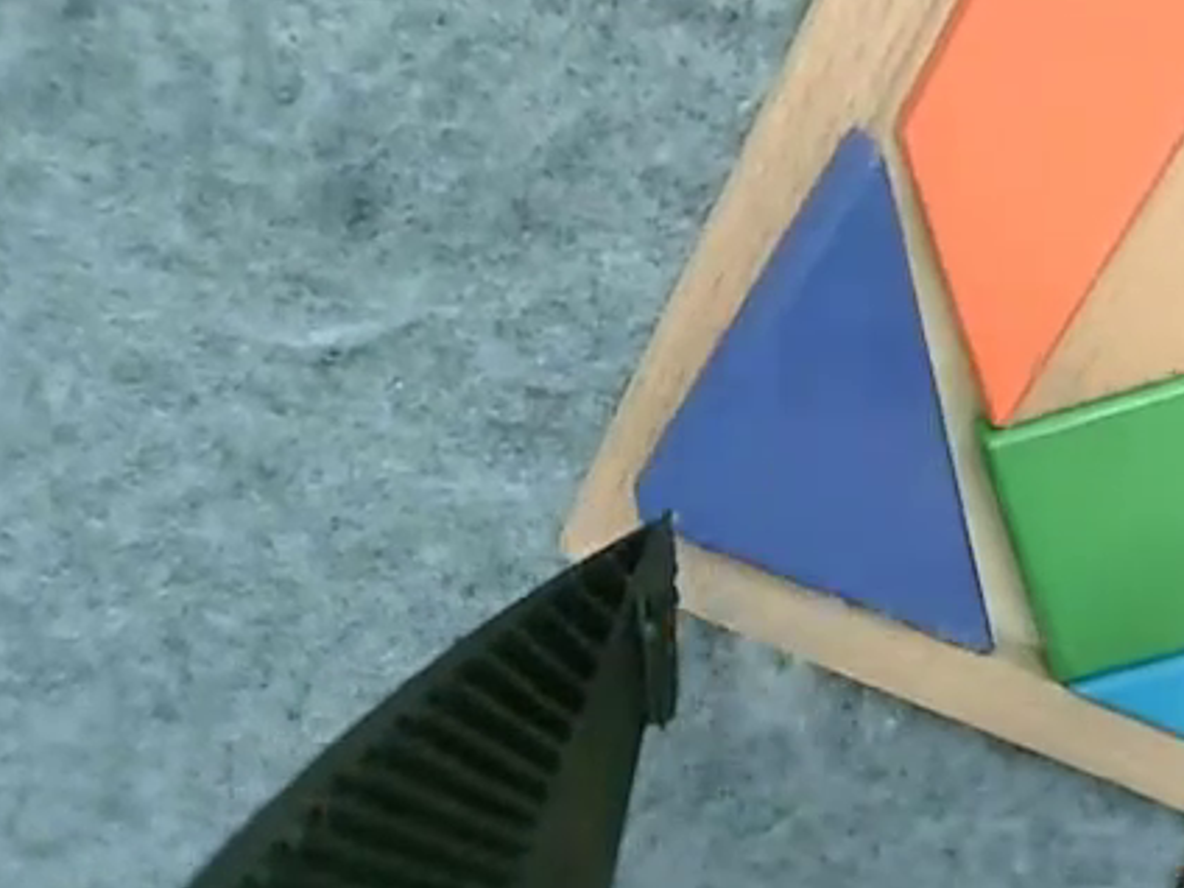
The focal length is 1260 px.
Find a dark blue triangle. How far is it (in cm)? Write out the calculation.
Pixel: (827, 431)
Endpoints: (654, 449), (937, 387)
Apparent size = √((937 - 654)² + (449 - 387)²) = 290 px
True size ≈ 3.3 cm
Distance = focal length × true size / apparent size = 1260 × 3.3 / 290 = 14.3 cm
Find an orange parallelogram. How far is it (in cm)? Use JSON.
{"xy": [1079, 71], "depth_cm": 12.3}
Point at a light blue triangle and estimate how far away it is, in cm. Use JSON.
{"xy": [1163, 688], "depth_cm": 15.0}
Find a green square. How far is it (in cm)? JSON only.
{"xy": [1149, 501], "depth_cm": 14.0}
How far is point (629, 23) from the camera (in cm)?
13.1
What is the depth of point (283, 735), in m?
0.17
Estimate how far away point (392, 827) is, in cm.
8.8
